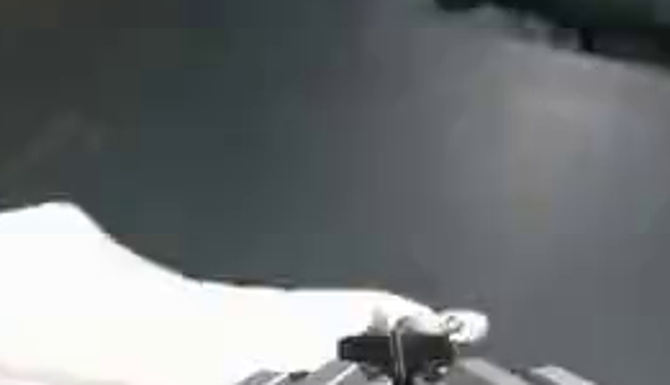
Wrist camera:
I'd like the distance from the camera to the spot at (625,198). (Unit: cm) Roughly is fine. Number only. 41
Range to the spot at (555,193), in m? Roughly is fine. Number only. 0.40
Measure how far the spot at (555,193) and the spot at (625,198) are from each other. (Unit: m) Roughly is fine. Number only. 0.04
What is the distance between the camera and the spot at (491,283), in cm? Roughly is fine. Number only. 35
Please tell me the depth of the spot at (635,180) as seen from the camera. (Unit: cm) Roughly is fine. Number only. 42
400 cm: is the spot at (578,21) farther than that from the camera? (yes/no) no
